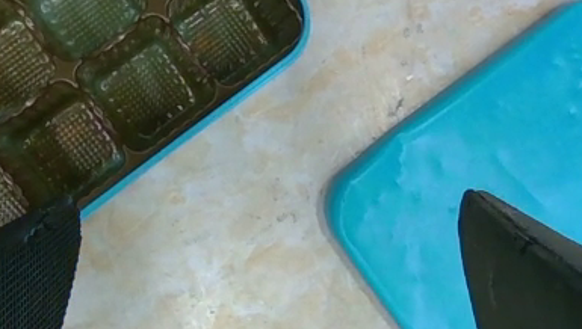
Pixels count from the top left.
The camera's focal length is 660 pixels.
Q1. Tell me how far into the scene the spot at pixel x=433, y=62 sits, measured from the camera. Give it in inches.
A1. ~12.7 in.

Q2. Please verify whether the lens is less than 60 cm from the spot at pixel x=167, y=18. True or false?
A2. True.

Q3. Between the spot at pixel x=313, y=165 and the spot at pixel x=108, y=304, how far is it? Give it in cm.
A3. ~11.4 cm.

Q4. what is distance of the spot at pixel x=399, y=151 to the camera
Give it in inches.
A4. ~12.3 in.

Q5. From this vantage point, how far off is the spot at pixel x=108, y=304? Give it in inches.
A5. ~11.7 in.

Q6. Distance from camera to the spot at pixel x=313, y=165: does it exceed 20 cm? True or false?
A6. True.

